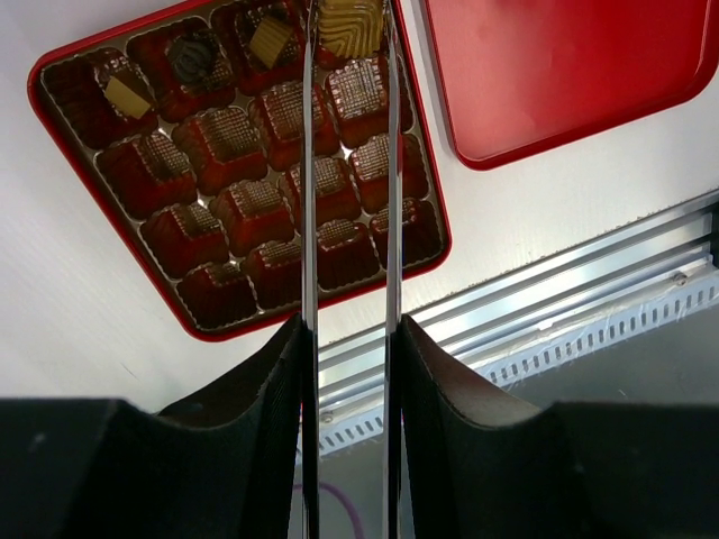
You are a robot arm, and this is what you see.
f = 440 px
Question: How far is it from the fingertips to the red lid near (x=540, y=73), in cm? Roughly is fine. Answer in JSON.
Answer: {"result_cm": 24}

